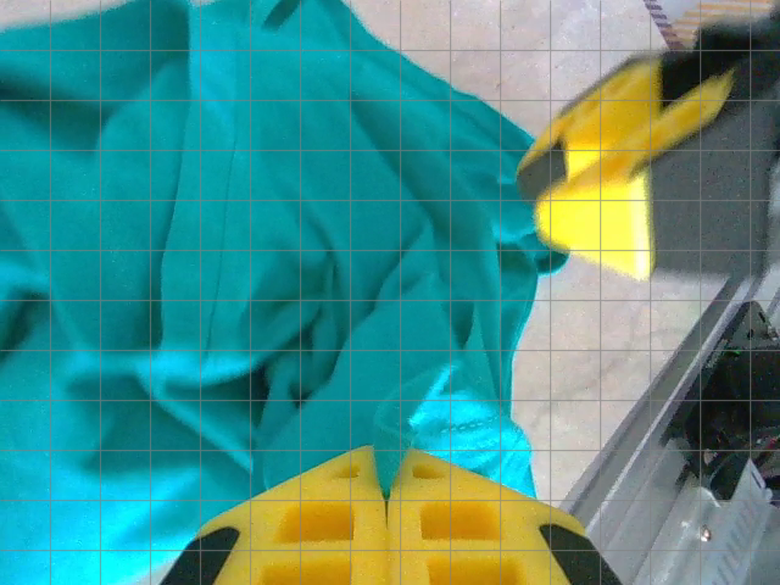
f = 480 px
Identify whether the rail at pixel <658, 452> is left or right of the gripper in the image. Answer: right
